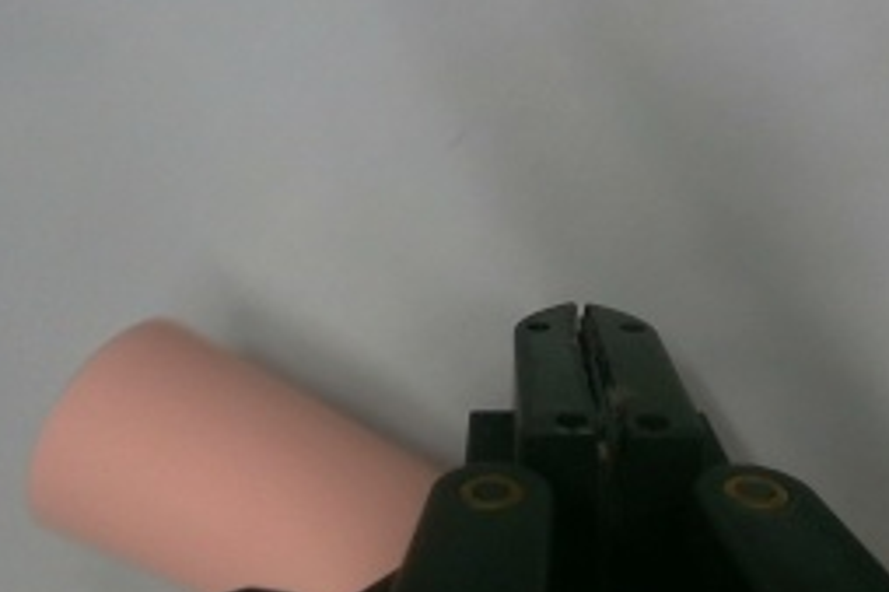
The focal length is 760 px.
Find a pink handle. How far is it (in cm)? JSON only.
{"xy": [208, 467], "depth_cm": 9.9}
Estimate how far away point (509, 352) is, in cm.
11.7
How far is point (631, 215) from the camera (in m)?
0.12
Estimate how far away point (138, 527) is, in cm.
10.1
